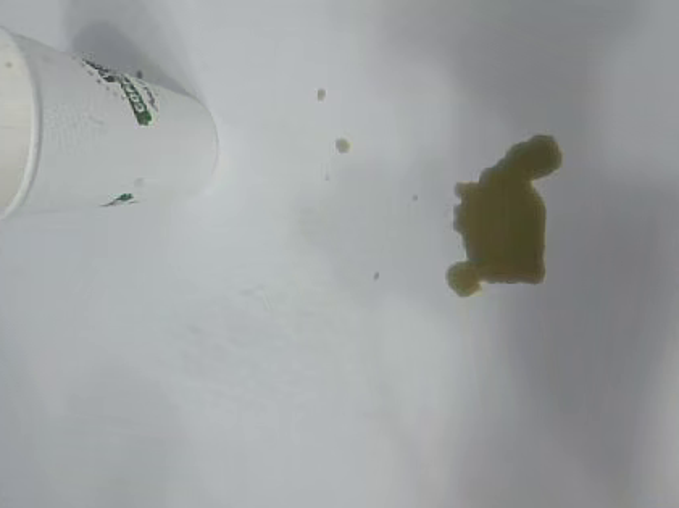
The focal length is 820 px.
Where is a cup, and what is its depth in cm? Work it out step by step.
Location: (49, 129)
Opposite edges: (67, 53), (87, 207)
Apparent size = √((87 - 67)² + (207 - 53)²) = 155 px
True size ≈ 6.7 cm
Distance = focal length · true size / apparent size = 820 · 6.7 / 155 = 35.4 cm
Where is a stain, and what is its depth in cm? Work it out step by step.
Location: (500, 213)
Opposite edges: (497, 283), (512, 147)
Apparent size = √((512 - 497)² + (283 - 147)²) = 137 px
True size ≈ 5.6 cm
Distance = focal length · true size / apparent size = 820 · 5.6 / 137 = 33.5 cm
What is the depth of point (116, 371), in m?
0.518
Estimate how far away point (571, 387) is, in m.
0.335
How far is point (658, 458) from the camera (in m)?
0.315
